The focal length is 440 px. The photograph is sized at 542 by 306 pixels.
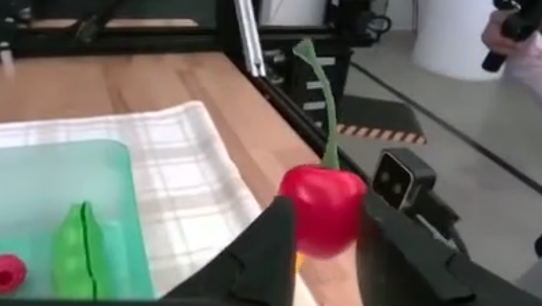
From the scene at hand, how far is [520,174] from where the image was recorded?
2227 mm

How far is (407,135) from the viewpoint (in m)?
2.411

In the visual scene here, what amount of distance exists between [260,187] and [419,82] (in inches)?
121.98

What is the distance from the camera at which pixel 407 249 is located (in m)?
0.075

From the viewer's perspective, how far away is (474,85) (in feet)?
10.917

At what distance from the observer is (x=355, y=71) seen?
10.708ft

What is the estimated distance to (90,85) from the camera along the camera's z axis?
1.803 feet

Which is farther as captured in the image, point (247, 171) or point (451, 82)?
point (451, 82)

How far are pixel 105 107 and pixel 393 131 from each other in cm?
212.0

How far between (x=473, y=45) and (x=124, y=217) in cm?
345.7

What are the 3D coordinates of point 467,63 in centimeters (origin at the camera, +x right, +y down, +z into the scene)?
(151.5, -68.9, 332.5)

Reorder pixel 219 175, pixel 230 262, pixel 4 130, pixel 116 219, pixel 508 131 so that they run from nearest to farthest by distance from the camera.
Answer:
pixel 230 262, pixel 116 219, pixel 219 175, pixel 4 130, pixel 508 131

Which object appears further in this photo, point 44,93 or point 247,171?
point 44,93

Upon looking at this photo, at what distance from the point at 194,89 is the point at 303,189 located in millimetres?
485

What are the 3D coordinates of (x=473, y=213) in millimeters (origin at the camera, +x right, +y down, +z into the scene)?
(877, 263, 1890)

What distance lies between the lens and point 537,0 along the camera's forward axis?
1.801ft

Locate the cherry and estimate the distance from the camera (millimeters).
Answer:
(322, 211), 108 millimeters

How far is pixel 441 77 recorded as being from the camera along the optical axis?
3.391 meters
